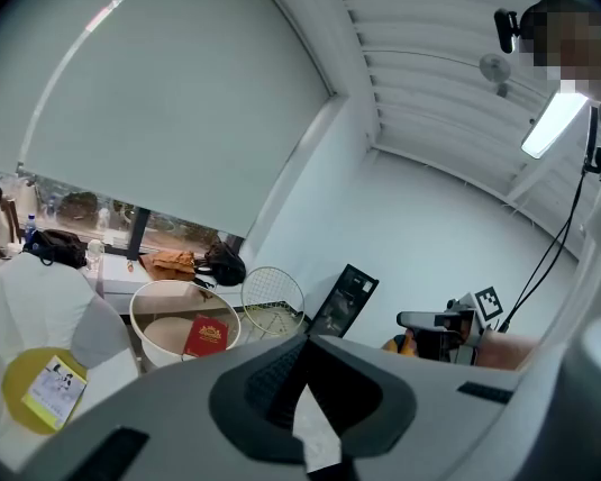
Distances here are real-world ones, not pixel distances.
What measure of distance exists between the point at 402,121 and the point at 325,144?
1.25 meters

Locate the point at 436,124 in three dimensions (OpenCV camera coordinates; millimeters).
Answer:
(1579, -1425, 1478)

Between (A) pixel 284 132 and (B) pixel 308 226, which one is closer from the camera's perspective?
(A) pixel 284 132

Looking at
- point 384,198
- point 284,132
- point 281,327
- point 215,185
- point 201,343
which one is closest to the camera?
point 201,343

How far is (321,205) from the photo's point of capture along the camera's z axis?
6.753 feet

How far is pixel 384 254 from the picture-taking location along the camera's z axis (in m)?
2.00

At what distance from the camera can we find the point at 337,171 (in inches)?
79.62

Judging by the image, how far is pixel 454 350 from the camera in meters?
0.21

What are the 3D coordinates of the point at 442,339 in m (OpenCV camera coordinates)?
(0.279, 0.192, 0.239)

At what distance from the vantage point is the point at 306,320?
220.2 centimetres

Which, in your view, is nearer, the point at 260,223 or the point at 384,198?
the point at 260,223

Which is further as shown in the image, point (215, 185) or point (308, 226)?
point (308, 226)

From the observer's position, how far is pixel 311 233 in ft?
7.08

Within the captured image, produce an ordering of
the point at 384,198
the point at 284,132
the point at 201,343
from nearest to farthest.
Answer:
1. the point at 201,343
2. the point at 284,132
3. the point at 384,198

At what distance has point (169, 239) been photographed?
1.30 metres

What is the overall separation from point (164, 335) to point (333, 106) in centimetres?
247.0

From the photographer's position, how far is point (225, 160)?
1154 millimetres

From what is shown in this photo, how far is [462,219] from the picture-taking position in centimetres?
163.0

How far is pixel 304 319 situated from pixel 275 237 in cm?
130.3

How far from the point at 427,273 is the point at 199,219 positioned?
2.40 m

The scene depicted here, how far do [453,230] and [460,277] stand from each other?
0.57 m

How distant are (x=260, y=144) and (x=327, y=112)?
0.88m

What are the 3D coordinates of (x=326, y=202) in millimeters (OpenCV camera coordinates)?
(323, -480, 2120)
